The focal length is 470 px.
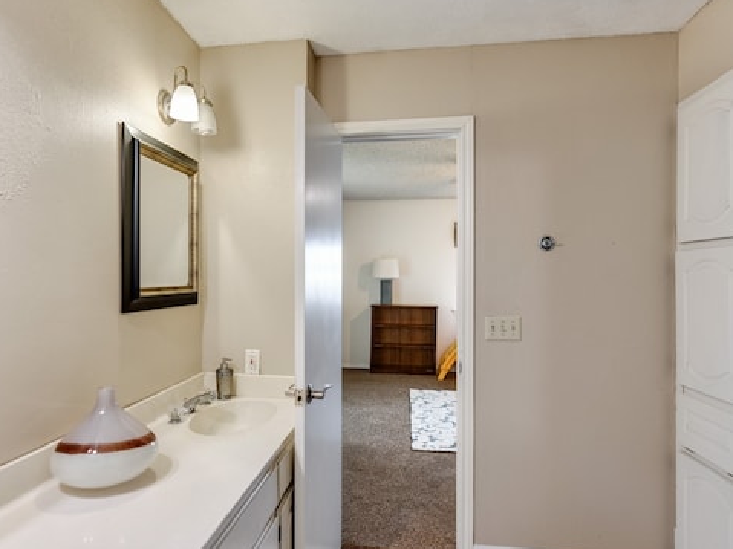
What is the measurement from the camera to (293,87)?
2.13m

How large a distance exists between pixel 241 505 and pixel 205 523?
153 millimetres

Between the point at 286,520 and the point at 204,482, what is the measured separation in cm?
50

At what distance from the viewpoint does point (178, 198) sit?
1947mm

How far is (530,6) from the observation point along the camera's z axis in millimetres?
1947

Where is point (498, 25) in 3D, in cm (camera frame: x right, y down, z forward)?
(55, -104, 208)

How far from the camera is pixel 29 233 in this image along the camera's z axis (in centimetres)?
118

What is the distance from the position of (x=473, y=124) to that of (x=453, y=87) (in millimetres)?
198

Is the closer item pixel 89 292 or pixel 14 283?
pixel 14 283

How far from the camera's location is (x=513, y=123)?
2.22 m

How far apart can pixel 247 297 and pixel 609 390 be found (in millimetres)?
1671

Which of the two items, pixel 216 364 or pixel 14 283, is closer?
pixel 14 283

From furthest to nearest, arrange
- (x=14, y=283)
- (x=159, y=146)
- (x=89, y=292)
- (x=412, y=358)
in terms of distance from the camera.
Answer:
1. (x=412, y=358)
2. (x=159, y=146)
3. (x=89, y=292)
4. (x=14, y=283)

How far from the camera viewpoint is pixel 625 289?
84.8 inches

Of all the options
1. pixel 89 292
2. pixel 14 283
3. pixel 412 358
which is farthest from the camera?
pixel 412 358

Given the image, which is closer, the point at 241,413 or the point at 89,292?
the point at 89,292

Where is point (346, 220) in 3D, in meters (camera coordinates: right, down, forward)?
(-0.29, -0.72, 6.49)

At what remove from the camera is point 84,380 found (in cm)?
136

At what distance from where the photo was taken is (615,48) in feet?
7.20

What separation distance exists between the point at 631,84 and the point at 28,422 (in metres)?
2.56

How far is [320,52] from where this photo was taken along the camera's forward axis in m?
2.29

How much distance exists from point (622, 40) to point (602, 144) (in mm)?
457

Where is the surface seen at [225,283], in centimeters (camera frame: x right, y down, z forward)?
(-65, 4, 214)
